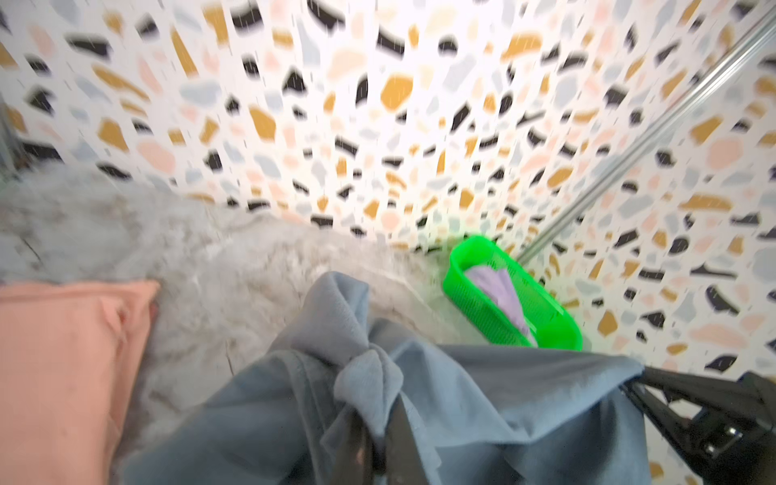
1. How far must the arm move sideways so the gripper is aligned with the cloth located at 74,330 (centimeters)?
left: 32.3
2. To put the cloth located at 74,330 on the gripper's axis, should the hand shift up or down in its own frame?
down
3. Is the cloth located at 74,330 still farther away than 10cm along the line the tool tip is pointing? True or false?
true
